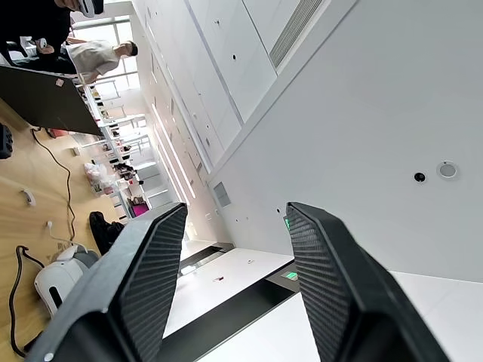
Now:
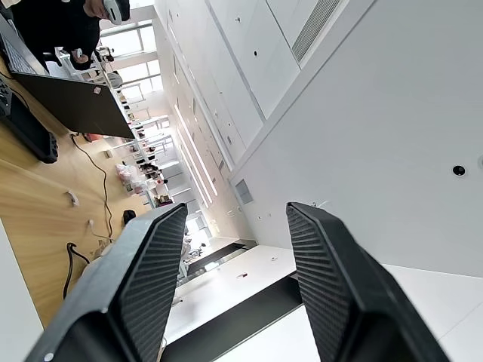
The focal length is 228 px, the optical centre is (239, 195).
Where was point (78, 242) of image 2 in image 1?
[32, 245]
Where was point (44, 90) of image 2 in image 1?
[2, 81]
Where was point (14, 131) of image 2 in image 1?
out of view
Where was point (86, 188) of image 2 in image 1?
[46, 187]
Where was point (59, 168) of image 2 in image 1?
[15, 165]
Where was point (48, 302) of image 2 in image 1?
out of view
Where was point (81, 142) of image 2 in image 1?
[43, 138]
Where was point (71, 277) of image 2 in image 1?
[19, 283]
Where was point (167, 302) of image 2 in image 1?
on the gripper
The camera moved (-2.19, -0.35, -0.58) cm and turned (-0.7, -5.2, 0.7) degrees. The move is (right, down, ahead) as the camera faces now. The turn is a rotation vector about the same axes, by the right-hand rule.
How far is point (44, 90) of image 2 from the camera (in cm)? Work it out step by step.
Match in image 1: (2, 81)
Lens distortion: too large to triangulate
Estimated depth ~ 62.4 cm
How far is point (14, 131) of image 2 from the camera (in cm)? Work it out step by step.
Match in image 1: out of view, so can't triangulate
Estimated depth ~ 46.3 cm
